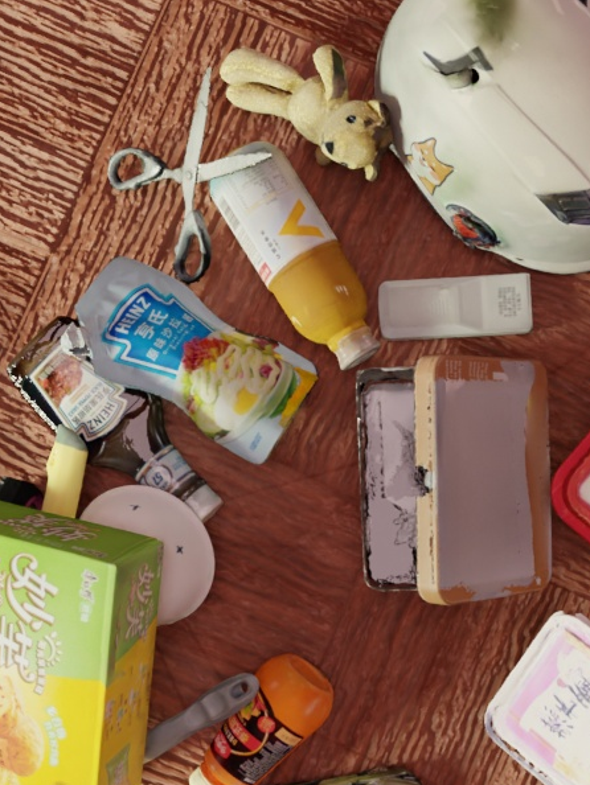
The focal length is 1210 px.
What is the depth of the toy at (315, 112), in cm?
95.5
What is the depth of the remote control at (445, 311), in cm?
99.1
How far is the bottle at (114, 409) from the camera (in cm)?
96.8
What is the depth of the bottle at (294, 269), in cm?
96.5
